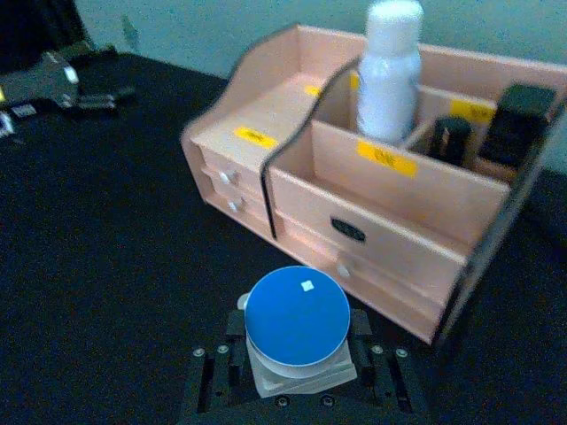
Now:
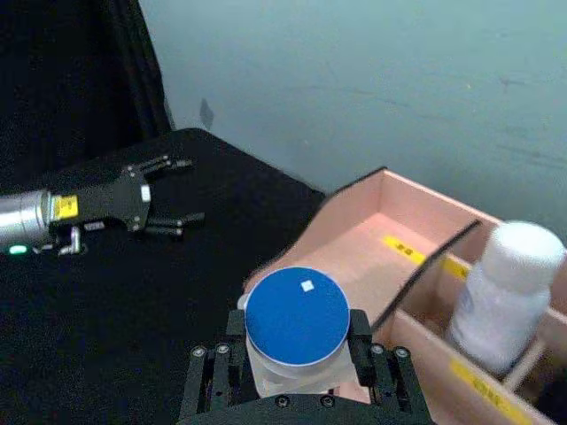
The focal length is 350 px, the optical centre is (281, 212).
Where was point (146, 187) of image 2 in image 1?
[71, 69]
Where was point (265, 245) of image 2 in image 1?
hidden
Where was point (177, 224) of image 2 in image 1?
[109, 98]
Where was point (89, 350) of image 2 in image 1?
[46, 235]
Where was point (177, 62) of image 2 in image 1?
out of view
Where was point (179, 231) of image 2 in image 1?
[112, 105]
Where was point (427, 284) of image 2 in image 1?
[339, 102]
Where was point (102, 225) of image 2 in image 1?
[32, 109]
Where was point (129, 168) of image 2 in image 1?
[50, 56]
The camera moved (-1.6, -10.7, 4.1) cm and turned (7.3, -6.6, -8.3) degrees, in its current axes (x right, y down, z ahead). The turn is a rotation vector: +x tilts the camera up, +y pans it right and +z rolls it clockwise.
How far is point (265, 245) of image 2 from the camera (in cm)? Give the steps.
Match in image 1: hidden, so can't triangulate
Depth ~ 49.1 cm
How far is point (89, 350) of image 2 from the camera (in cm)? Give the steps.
Match in image 1: (46, 235)
Lens distortion: small
Corrected for the turn = (46, 235) rotated by (-7.3, 6.6, 8.3) degrees = (95, 248)
Shift in y = 248 - 350 = -102 px
Pixels from centre = 248 - 212 = 36 px
Depth = (focal length * move down - pixels from centre * move ahead) / shift = (350 * (-10.7) - 36 * 4.1) / (-102) = (-3745 - 147.6) / (-102) = -3892.6 / (-102) = 38.2 cm
